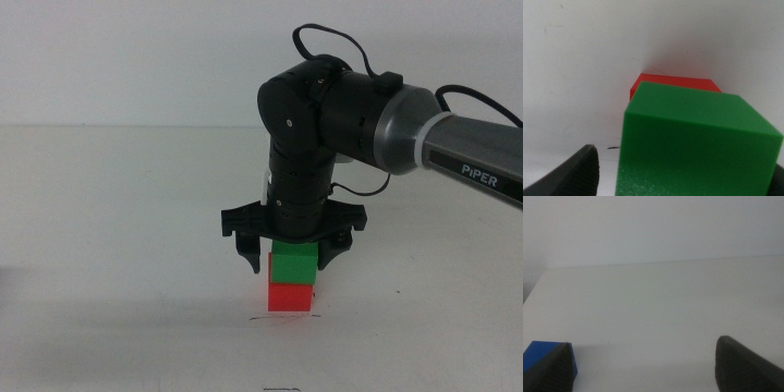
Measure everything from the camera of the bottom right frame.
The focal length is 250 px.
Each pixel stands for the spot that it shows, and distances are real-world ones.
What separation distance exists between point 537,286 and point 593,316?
198mm

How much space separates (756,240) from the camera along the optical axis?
642 millimetres

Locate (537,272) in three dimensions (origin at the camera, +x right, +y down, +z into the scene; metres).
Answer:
(-0.307, -0.057, 0.639)

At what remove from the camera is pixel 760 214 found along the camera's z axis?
610mm

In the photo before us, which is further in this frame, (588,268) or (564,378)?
(588,268)

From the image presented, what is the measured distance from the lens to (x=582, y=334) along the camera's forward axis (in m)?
0.39

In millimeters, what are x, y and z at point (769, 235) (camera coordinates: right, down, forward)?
(289, -146, 638)

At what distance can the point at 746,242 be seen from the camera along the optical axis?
2.104ft

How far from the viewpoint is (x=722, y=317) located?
1.396 ft

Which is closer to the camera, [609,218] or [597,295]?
[597,295]

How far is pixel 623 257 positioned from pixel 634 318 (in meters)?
0.25

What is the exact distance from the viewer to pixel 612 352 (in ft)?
1.16

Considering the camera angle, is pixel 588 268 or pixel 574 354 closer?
pixel 574 354

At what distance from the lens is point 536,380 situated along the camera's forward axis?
80mm

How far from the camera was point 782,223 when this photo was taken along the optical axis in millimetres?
625

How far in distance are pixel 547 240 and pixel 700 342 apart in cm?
45.5

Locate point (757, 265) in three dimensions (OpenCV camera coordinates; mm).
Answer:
(249, -69, 611)

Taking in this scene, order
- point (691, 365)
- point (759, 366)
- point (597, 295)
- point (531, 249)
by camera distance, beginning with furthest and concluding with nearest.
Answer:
point (531, 249), point (597, 295), point (691, 365), point (759, 366)

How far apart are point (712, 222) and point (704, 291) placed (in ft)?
0.66

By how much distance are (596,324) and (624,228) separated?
28.3 centimetres

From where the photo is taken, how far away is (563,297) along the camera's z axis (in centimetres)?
50.0

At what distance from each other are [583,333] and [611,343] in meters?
0.06

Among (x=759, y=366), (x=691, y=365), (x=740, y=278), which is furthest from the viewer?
(x=740, y=278)
